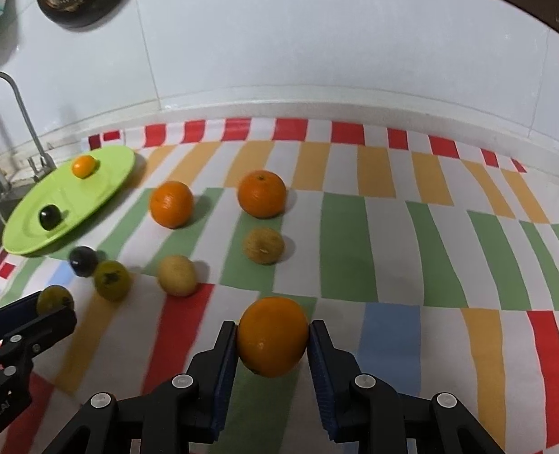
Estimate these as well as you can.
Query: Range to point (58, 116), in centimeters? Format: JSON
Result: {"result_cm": 39.4}
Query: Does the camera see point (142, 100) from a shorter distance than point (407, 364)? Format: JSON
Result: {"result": false}
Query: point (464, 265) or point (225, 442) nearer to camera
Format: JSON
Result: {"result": "point (225, 442)"}
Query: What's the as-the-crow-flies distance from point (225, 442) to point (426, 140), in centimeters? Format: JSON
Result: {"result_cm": 38.2}
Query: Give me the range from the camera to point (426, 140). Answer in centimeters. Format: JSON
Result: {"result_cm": 32.2}
